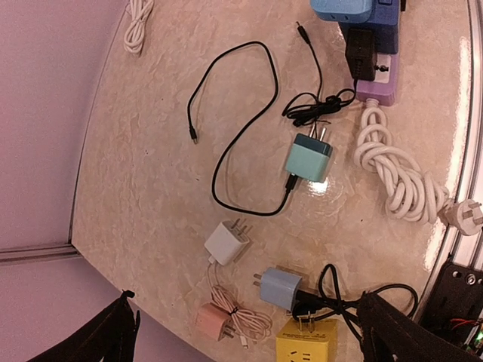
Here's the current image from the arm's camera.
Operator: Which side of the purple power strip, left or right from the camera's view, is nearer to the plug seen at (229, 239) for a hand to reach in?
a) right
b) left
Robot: b) left
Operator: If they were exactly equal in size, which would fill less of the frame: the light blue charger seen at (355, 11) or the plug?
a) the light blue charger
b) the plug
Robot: b) the plug
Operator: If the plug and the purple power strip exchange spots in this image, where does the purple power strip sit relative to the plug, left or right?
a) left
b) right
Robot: a) left
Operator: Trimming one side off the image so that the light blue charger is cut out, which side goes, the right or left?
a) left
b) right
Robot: b) right
